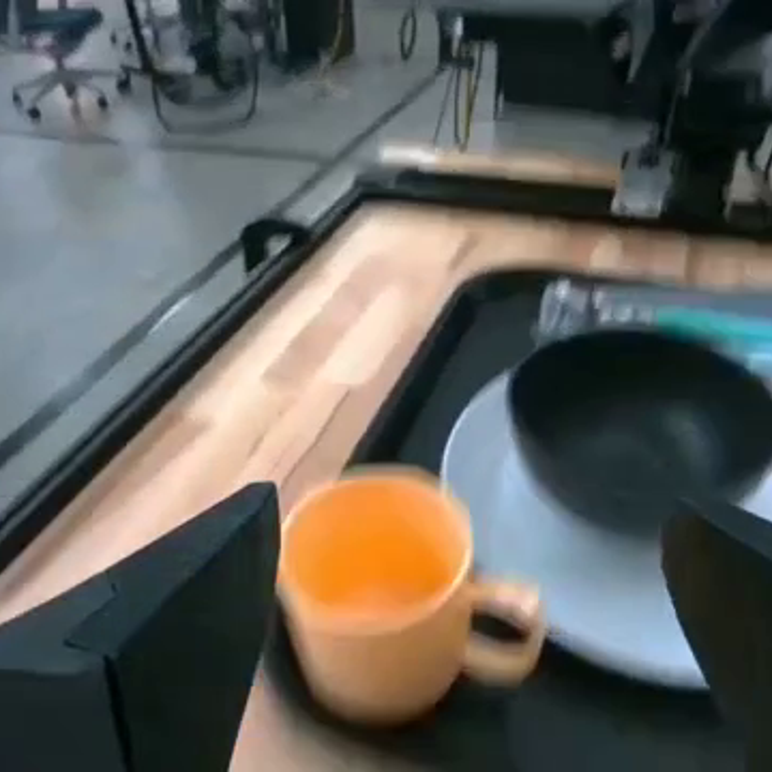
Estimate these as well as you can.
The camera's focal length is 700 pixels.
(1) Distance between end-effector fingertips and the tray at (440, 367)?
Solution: Roughly 0.439 m
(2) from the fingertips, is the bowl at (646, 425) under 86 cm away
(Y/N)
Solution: Y
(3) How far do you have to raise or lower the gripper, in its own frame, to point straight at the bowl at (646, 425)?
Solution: Down by 0.116 m
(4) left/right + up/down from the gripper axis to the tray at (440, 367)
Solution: Right by 0.015 m, then down by 0.113 m
